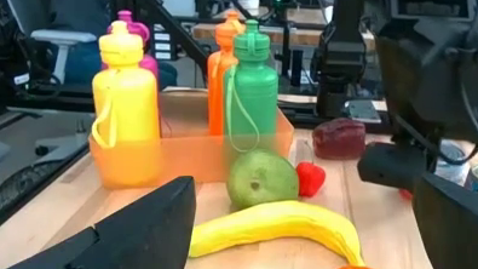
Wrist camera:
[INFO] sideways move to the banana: left by 0.016 metres
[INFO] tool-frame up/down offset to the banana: down by 0.170 metres
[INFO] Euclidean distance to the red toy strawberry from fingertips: 0.382 metres
